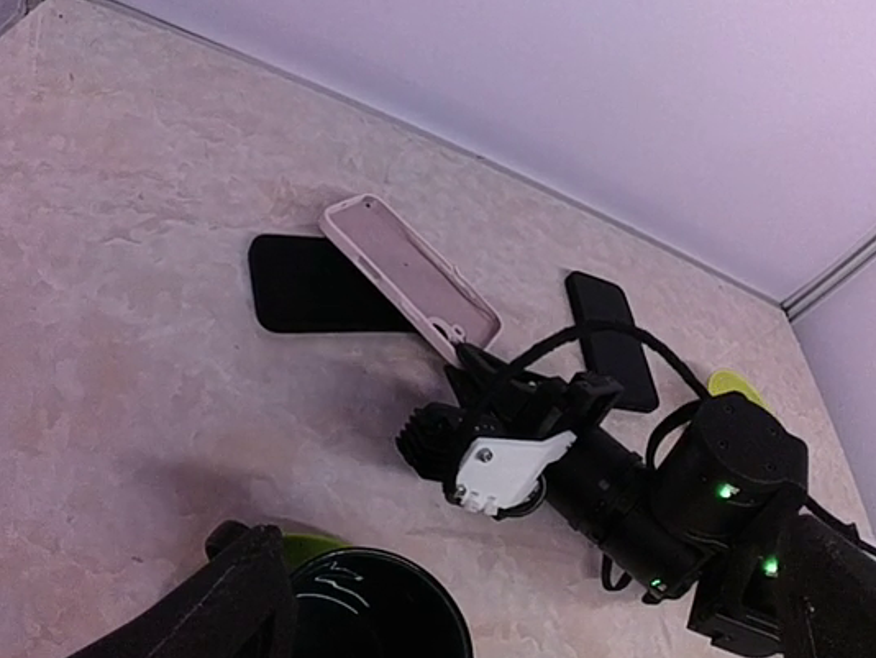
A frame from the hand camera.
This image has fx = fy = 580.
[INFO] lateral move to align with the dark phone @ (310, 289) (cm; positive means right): -14.6
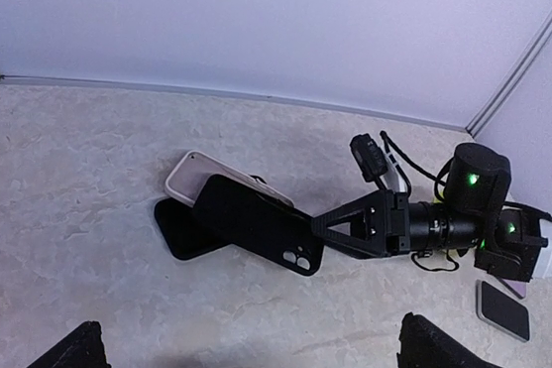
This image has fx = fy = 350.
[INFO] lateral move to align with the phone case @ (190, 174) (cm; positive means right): -6.9
